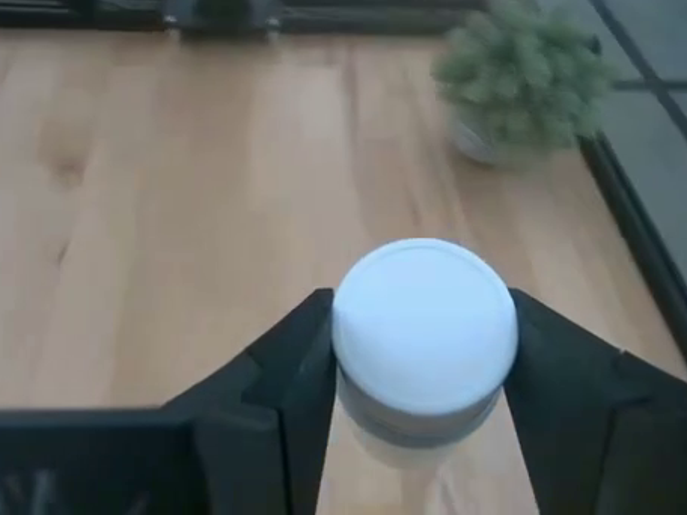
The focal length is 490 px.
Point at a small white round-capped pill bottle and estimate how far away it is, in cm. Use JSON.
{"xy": [425, 335], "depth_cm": 9.5}
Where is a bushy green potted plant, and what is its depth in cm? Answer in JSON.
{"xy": [522, 76], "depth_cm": 37.4}
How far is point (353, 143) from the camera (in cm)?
47.7
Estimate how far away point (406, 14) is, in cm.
58.1
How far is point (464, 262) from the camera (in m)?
0.103
